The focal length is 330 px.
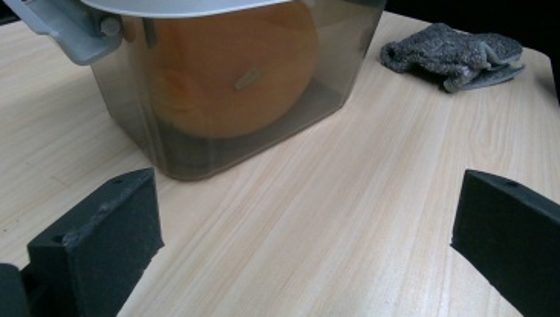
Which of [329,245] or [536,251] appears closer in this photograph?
[536,251]

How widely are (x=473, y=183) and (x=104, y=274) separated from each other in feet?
0.31

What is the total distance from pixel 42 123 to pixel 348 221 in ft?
0.83

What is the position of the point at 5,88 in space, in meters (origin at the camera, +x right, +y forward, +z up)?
(-0.249, 0.297, 0.064)

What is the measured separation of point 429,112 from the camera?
1.087 feet

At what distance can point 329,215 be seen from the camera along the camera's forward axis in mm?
224

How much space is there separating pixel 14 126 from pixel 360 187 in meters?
0.28

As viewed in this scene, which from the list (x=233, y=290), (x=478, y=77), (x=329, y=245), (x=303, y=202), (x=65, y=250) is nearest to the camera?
(x=65, y=250)

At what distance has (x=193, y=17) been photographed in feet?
0.49

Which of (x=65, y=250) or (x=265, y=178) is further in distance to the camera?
(x=265, y=178)

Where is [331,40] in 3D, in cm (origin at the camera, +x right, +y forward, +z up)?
(3.6, 23.4, 8.3)

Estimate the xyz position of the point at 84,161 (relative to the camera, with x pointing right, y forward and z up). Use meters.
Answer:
(-0.142, 0.239, -0.002)

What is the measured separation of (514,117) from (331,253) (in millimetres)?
272

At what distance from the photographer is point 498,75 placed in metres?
0.38

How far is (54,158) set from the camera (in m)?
0.24

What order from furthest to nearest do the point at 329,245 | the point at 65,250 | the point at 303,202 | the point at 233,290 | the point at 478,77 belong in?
the point at 478,77, the point at 303,202, the point at 329,245, the point at 233,290, the point at 65,250

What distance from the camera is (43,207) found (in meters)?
0.21

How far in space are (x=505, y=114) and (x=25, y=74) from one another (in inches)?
18.97

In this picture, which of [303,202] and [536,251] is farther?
[303,202]

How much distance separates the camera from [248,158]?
9.97 inches

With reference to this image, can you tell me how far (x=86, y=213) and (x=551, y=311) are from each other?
3.89 inches

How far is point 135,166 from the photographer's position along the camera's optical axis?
0.24m

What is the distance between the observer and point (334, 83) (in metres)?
0.27
